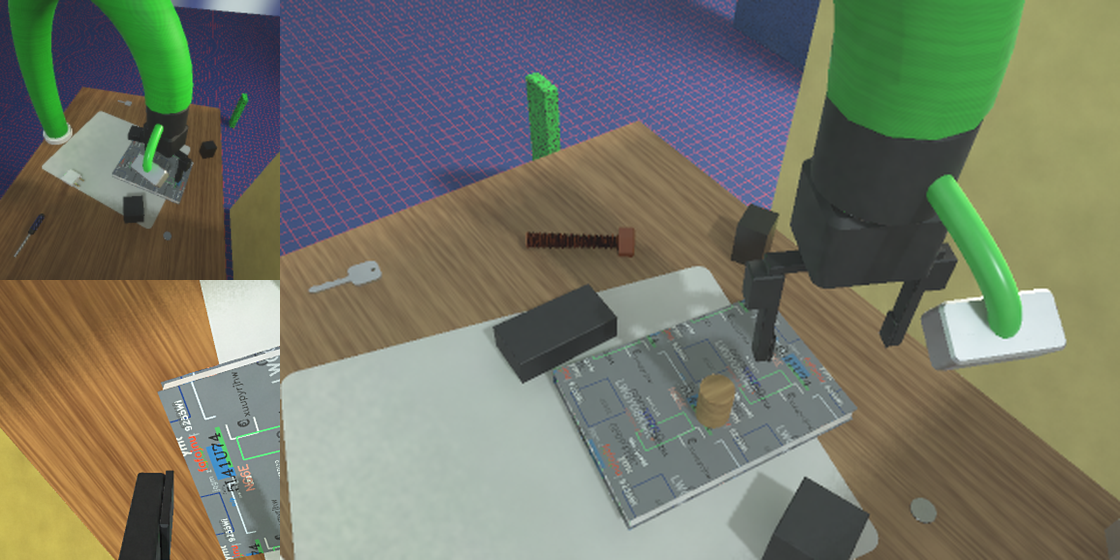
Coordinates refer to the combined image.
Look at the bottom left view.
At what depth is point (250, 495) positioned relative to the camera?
9.74 inches

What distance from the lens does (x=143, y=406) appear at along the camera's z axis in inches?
9.83

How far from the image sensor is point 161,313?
221 millimetres

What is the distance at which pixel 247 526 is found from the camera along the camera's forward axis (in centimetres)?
25.9

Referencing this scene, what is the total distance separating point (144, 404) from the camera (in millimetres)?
249

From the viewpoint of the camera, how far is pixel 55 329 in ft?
0.778

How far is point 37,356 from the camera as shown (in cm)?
24.7

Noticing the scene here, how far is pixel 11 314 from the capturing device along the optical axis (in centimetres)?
23.8

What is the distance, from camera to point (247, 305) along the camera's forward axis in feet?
0.689
